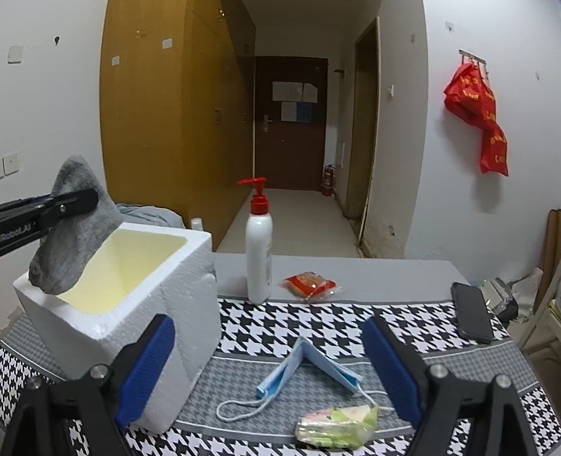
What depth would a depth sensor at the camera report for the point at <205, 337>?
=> 0.28 metres
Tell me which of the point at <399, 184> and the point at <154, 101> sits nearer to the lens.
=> the point at <154, 101>
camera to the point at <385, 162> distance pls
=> 1.72 metres
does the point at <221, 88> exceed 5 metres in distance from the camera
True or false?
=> false
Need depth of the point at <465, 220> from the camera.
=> 1.25 metres
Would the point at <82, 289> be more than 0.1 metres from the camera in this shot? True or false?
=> true
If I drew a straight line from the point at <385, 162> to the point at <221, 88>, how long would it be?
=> 1.42 metres
